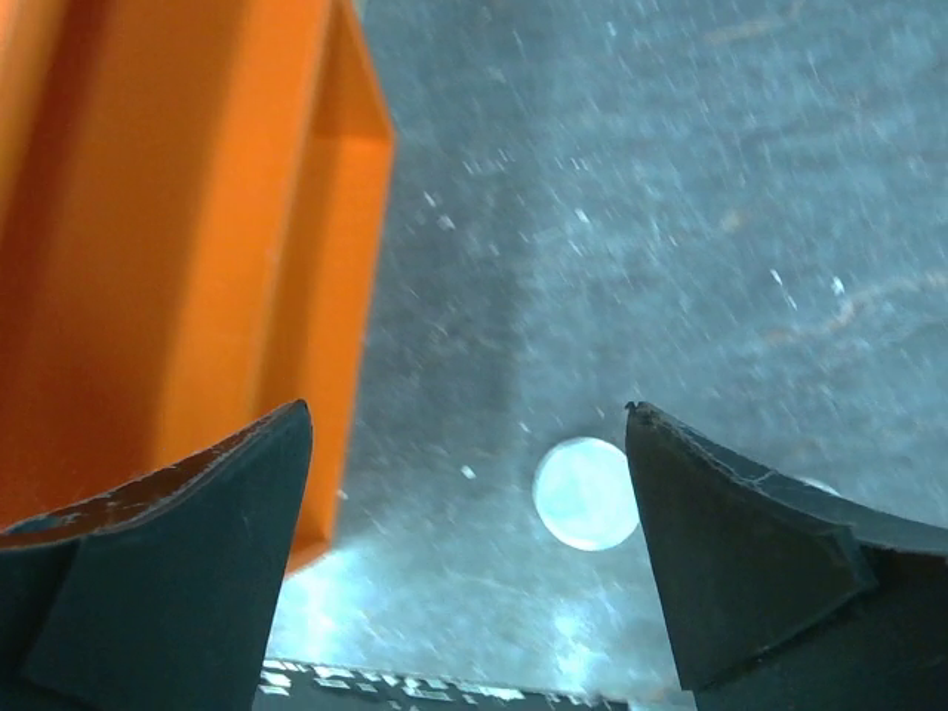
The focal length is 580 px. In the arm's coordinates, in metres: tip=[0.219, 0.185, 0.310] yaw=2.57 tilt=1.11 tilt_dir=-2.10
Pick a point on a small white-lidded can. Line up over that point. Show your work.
Small white-lidded can: pixel (585, 493)
Spot straight below the gripper: (502, 463)
Gap right in the picture ≈ 0.055 m
Gap up in the picture ≈ -0.022 m
Picture right, in the arm's axes = (cos(yaw), sin(yaw)) = (cos(2.57), sin(2.57)) = (-0.841, 0.541)
Picture up, in the arm's axes = (-sin(yaw), cos(yaw)) = (-0.541, -0.841)
Move = gap right · picture right + gap up · picture up = 0.055 · (-0.841, 0.541) + (-0.022) · (-0.541, -0.841) = (-0.034, 0.048) m
New position = tip + move = (0.219, 0.185) + (-0.034, 0.048) = (0.185, 0.233) m
Length of the move = √((-0.034)² + 0.048²) = 0.059 m
Lined up to begin with (within 0.02 m)? 0.059 ≥ 0.02, so no
